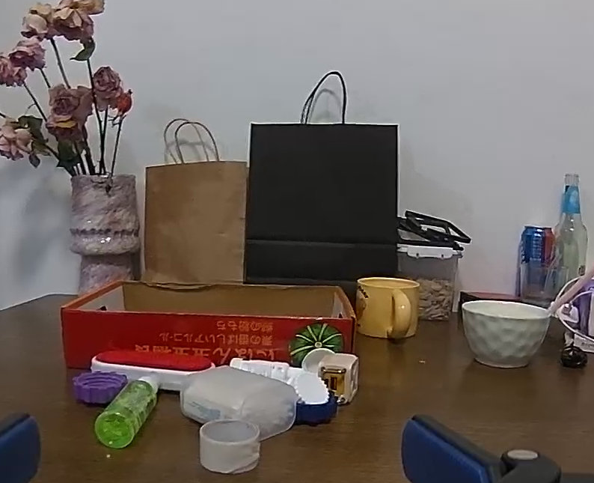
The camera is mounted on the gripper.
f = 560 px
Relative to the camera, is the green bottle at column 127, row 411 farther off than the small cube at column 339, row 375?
no

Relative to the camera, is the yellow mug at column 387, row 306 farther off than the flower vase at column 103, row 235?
no

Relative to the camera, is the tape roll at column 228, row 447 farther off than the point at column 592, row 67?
no

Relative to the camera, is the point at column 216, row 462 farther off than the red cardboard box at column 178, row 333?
no

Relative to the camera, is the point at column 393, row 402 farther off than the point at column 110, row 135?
no

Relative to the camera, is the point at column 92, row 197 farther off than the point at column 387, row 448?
yes

